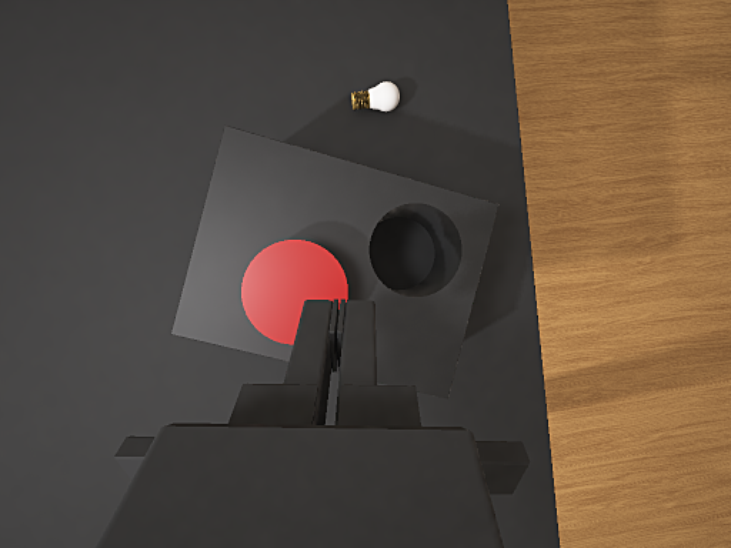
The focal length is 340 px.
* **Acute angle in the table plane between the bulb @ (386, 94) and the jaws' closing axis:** 10 deg
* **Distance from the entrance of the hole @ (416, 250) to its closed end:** 5.5 cm
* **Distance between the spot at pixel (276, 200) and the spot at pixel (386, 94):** 11.6 cm
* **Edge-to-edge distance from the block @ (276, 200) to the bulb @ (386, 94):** 5.3 cm
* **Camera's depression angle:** 85 deg
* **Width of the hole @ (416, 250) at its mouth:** 5.3 cm
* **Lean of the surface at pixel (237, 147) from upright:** 90 deg
